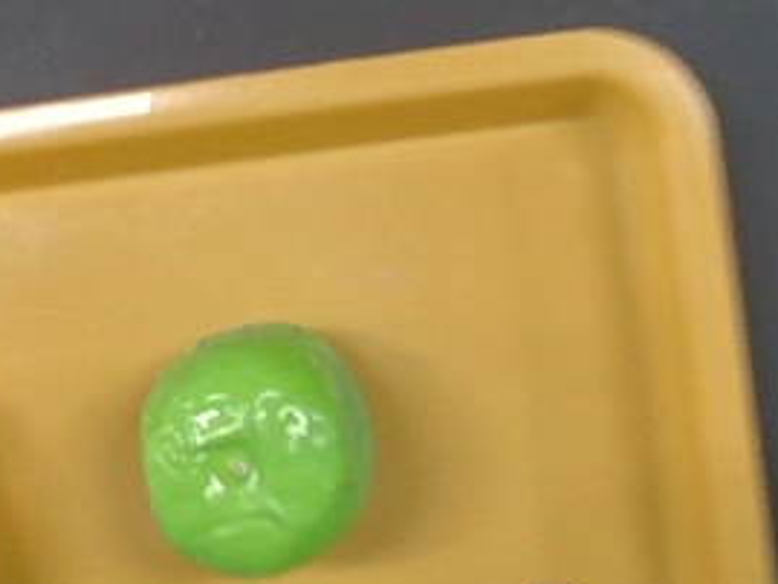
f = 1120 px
**I'd like to know the distance between the tray at x=183, y=114 and the apple at x=258, y=446. Round it.**
About 0.11 m

**How wide must the gripper open to fit around the apple at x=258, y=446? Round it.**
About 0.07 m

**Camera distance of the apple at x=258, y=446? Round it.**
About 0.31 m

